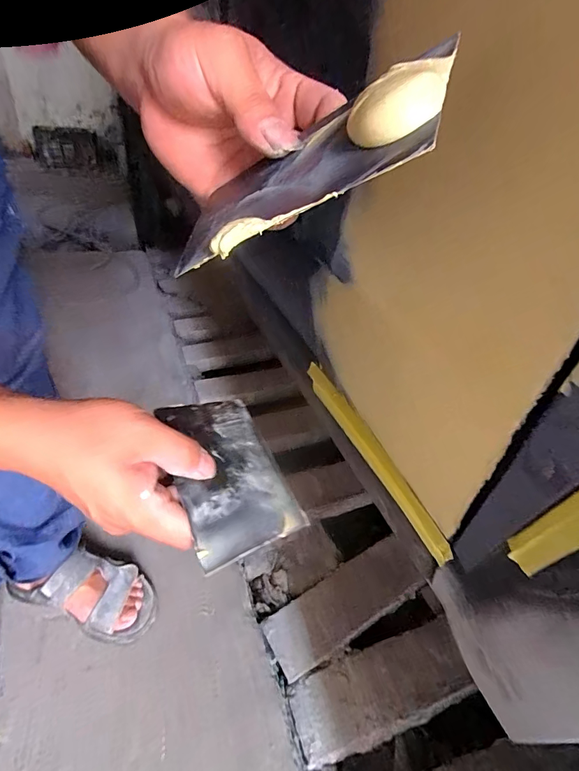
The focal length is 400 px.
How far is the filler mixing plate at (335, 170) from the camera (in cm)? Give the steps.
Edge pixels: (175, 271), (449, 79)
Actual size ≈ 14.8 cm
Size in the image = sqrt((449 - 175)^2 + (271 - 79)^2) = 335 px
Distance from the camera = focal length * actual size / size in the image = 400 * 14.8 / 335 = 17.7 cm
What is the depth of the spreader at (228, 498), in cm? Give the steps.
Edge pixels: (166, 406), (242, 559)
Actual size ≈ 11.9 cm
Size in the image = sqrt((242 - 166)^2 + (559 - 406)^2) = 171 px
Distance from the camera = focal length * actual size / size in the image = 400 * 11.9 / 171 = 27.8 cm
